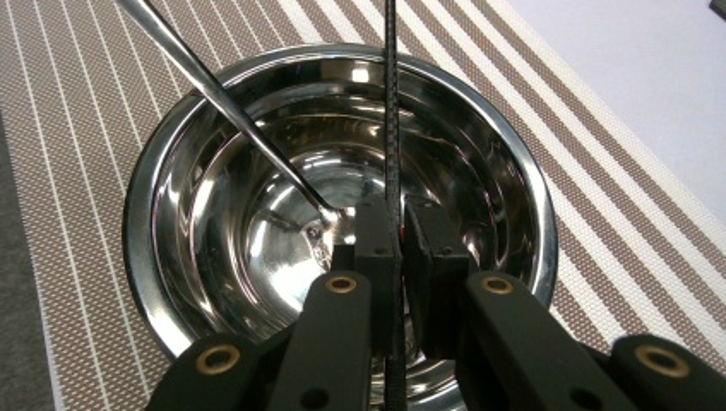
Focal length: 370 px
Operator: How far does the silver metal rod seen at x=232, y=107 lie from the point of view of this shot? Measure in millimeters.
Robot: That's 132 mm.
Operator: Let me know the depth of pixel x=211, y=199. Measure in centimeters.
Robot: About 14.0 cm from the camera.
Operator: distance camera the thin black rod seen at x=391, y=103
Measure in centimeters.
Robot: About 11.9 cm from the camera.
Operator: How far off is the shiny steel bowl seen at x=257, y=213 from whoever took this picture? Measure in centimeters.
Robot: The camera is 15.9 cm from the shiny steel bowl seen at x=257, y=213.
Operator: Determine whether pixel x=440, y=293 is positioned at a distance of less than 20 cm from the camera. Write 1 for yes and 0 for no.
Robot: 1
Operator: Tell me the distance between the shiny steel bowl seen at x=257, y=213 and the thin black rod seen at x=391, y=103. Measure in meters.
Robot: Around 0.076 m, point to point.
